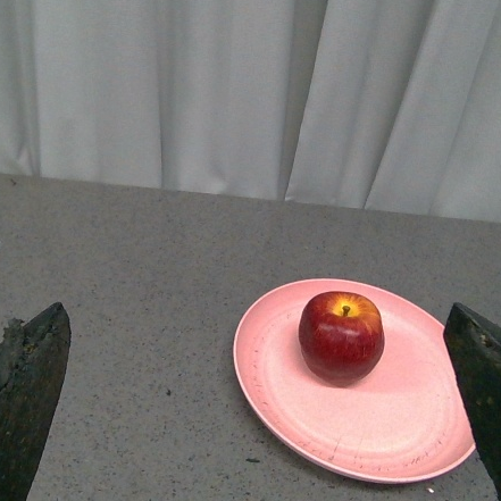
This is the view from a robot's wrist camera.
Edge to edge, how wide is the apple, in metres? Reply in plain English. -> Close to 0.074 m.
